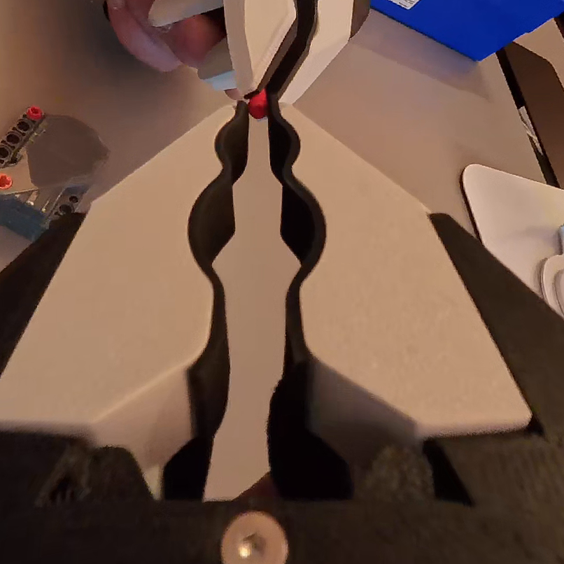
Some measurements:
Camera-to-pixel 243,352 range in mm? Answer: 263 millimetres
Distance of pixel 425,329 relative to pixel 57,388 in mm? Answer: 47 millimetres
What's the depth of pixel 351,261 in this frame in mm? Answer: 87 millimetres
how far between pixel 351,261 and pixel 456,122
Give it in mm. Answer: 406 millimetres
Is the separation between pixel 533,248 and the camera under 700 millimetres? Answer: Yes
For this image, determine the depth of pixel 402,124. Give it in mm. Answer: 405 millimetres
